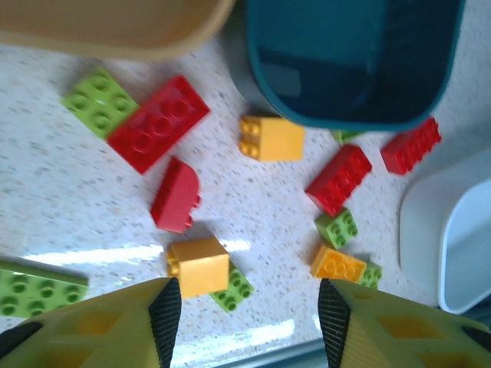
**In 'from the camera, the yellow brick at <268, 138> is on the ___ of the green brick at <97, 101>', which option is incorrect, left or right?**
Left.

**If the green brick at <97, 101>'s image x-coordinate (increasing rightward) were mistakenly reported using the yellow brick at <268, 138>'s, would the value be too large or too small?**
Too large.

